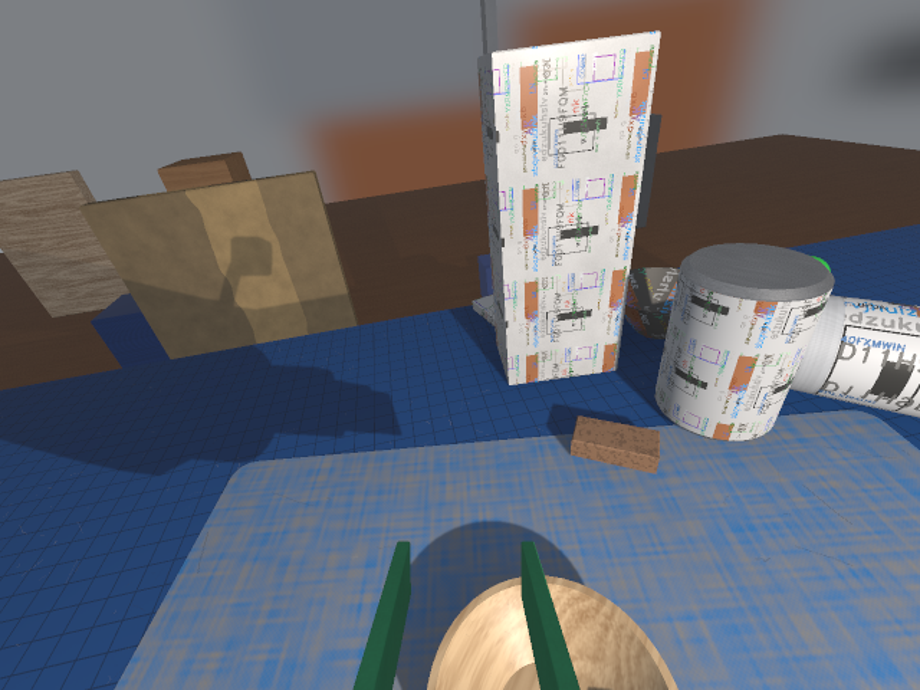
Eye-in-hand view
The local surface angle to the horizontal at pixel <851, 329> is 39 degrees.
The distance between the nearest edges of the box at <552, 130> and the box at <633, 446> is 6 cm.
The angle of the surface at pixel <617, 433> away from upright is 90 degrees.
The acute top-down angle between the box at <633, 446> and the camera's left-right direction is 22 degrees.
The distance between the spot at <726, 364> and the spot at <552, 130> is 17 cm.
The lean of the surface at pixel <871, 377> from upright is 5 degrees.
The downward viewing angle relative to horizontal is 33 degrees.
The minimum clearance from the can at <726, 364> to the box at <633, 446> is 2 cm.
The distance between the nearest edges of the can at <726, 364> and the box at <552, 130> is 3 cm.
